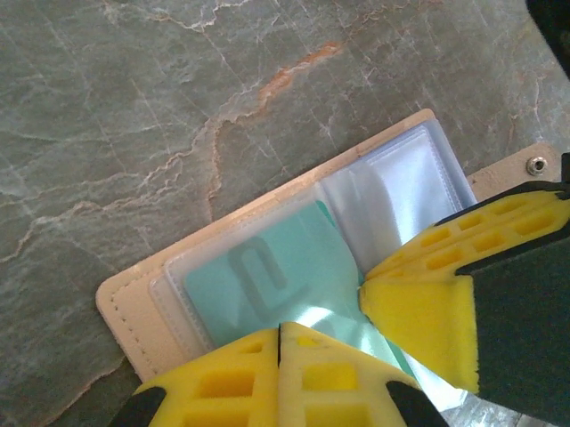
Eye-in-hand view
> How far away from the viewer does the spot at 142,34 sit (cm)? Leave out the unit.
10.1
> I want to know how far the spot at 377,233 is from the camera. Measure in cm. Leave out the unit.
13.3
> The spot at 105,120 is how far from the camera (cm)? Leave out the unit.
9.1
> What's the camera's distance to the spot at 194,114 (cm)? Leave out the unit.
10.5
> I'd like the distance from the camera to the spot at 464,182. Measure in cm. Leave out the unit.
16.2
